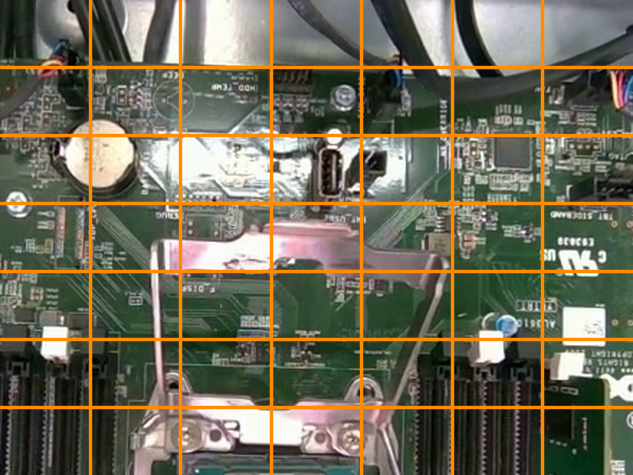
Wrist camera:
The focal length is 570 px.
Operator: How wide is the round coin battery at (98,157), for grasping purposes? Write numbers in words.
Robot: two centimetres
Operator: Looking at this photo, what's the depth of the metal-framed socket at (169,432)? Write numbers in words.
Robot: sixteen centimetres
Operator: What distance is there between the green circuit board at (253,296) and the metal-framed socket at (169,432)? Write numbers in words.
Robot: five centimetres
